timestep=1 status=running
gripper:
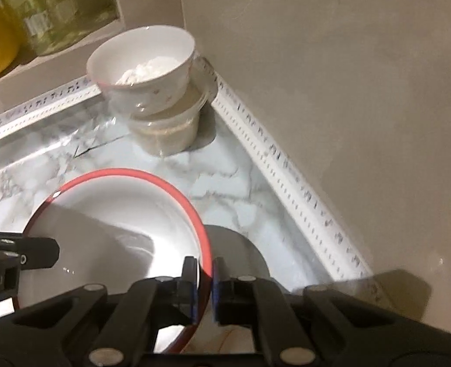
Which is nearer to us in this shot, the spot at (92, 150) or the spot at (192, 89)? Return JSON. {"result": "spot at (192, 89)"}
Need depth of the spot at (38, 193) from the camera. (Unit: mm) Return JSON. {"result_mm": 358}
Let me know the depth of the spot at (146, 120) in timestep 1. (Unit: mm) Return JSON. {"result_mm": 322}
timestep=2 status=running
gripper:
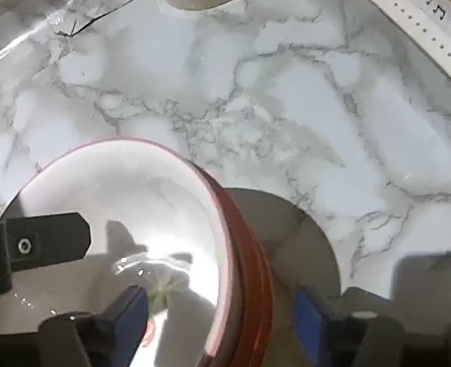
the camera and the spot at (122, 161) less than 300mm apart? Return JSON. {"result": true}
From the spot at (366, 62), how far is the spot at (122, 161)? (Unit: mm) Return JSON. {"result_mm": 194}
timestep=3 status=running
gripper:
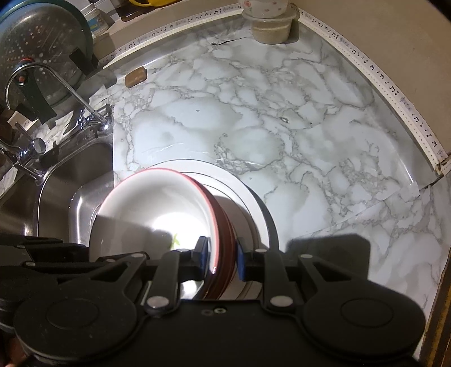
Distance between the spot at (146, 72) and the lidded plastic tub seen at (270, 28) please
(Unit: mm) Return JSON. {"result_mm": 288}
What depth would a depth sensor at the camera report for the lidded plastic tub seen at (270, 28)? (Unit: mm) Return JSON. {"result_mm": 325}
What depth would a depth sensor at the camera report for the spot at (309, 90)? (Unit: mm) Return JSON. {"result_mm": 300}
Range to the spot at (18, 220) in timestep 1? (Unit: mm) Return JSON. {"result_mm": 334}
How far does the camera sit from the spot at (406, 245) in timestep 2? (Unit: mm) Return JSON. {"result_mm": 226}
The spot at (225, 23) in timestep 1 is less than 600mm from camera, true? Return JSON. {"result": true}
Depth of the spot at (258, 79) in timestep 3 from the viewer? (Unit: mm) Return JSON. {"result_mm": 327}
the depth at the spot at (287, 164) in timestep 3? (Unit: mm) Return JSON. {"result_mm": 262}
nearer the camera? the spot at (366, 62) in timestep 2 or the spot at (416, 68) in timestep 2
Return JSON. {"result": "spot at (416, 68) in timestep 2"}
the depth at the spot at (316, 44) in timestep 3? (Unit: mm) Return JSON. {"result_mm": 307}
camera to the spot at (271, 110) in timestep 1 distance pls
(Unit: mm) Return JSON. {"result_mm": 278}
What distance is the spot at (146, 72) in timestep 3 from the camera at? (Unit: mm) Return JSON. {"result_mm": 398}
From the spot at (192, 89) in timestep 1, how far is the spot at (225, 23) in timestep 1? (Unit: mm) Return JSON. {"result_mm": 82}
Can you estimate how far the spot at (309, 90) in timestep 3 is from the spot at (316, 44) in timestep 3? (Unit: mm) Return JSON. {"result_mm": 130}
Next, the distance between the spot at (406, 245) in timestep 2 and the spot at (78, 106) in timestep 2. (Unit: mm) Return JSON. {"result_mm": 245}
